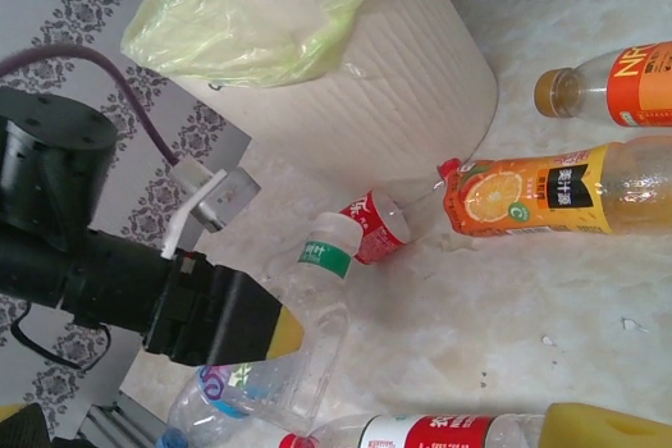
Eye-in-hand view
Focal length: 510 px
Tapping the orange-label bottle near (551, 193) on its left edge sends it which way, away from the centre or toward the centre of the image? Answer: away from the centre
Plotting raw top-origin pixel (x, y) centers on a standard y-up chart, which point sits nearer the chart's top, the orange-label bottle near (551, 193) or the orange-juice bottle near (641, 85)? Answer: the orange-label bottle
Pulling the orange-label bottle near (551, 193) toward the side edge of the photo it's closest to: left or right? Answer: right
